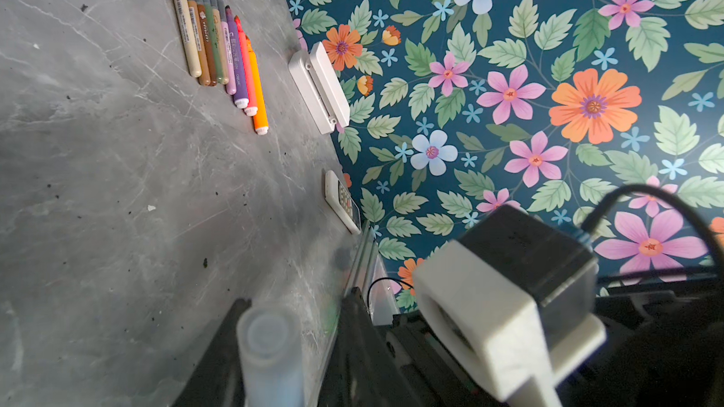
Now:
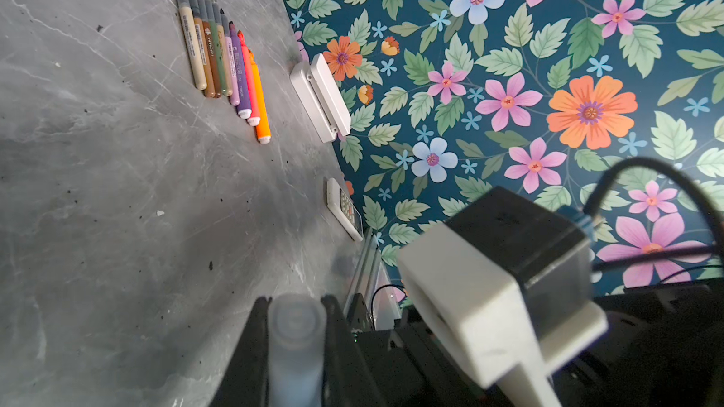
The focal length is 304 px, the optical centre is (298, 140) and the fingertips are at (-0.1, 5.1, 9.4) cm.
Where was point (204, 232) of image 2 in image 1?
[198, 228]
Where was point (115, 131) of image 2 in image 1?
[102, 120]
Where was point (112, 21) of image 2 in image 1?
[99, 1]
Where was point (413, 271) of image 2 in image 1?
[431, 288]
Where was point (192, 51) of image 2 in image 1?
[186, 36]
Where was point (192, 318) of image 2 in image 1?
[186, 319]
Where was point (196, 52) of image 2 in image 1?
[190, 37]
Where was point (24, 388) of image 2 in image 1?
out of view
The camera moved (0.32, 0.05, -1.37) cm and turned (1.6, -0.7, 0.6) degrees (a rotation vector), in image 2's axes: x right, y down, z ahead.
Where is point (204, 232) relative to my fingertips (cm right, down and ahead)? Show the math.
In image 1: (198, 228)
Lens distortion: small
Without the rotation = (198, 228) rotated by (-1.6, 0.7, -0.6) degrees = (202, 238)
Disparity in y = 238 - 232 = 6 px, too small to triangulate
Depth ~ 25.1 cm
Right of the camera ~ -7.8 cm
Down from the camera ~ 7.1 cm
From the fingertips = (right, down, depth) - fingertips = (-7.8, 7.1, 25.1) - (-0.1, 5.1, 9.4) = (-7.7, 2.0, 15.7) cm
Would closing now pinch that exact spot? no
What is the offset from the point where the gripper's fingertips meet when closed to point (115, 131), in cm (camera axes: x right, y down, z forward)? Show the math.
In image 1: (102, 120)
Lens distortion: small
Without the rotation = (102, 120) rotated by (-1.6, 0.7, -0.6) degrees = (107, 131)
Disparity in x = 107 - 115 = -8 px, too small to triangulate
Depth ~ 20.7 cm
Right of the camera = (x - centre x) * depth / focal length = (115 - 298) * 20.7 / 304 = -12.5 cm
Down from the camera = (y - centre y) * depth / focal length = (131 - 140) * 20.7 / 304 = -0.6 cm
From the fingertips = (right, down, depth) - fingertips = (-12.5, -0.6, 20.7) - (-0.1, 5.1, 9.4) = (-12.4, -5.7, 11.3) cm
Would closing now pinch that exact spot? no
